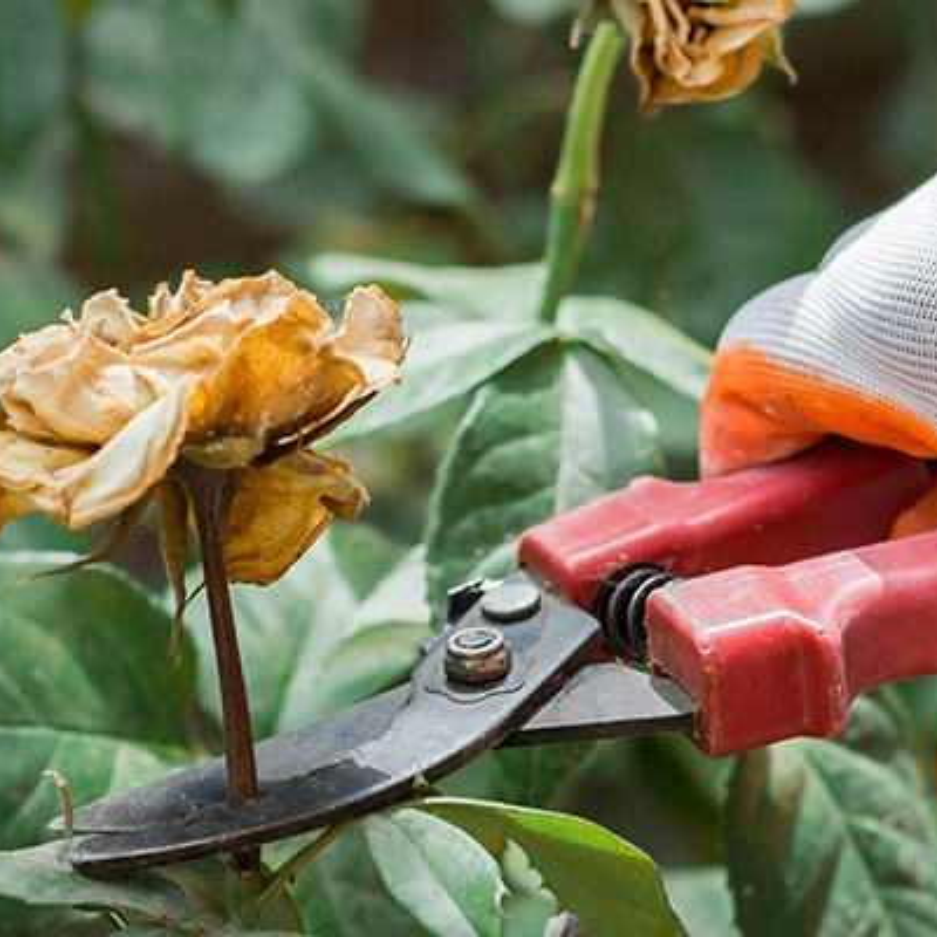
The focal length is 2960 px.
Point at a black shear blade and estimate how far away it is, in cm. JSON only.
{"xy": [340, 755], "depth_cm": 42.3}
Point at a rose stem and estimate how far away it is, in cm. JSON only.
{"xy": [223, 635], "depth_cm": 40.6}
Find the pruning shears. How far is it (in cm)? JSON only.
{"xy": [635, 650], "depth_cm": 44.6}
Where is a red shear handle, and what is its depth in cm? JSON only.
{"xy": [851, 624], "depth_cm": 43.2}
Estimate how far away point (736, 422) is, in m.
0.49
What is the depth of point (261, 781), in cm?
41.8
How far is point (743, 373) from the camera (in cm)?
47.6
